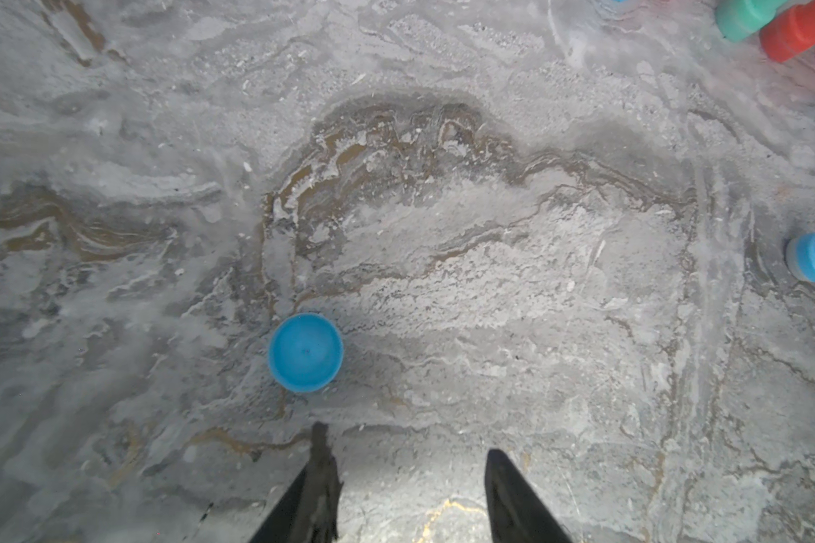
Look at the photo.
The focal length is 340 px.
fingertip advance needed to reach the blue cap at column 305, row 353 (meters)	0.04
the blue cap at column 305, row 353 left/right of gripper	left
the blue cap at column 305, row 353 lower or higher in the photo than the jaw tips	higher
